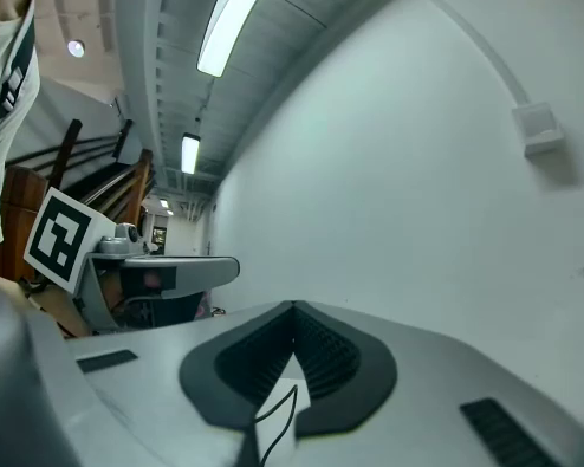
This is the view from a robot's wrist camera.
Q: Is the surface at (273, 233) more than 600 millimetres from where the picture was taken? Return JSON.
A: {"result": true}
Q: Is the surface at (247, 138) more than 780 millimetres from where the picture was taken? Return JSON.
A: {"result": true}
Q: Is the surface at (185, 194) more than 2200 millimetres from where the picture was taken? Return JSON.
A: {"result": true}
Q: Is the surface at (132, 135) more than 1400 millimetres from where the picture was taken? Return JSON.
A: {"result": true}
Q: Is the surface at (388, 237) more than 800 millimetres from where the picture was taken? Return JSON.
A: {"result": false}
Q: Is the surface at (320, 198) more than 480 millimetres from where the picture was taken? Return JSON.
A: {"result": true}
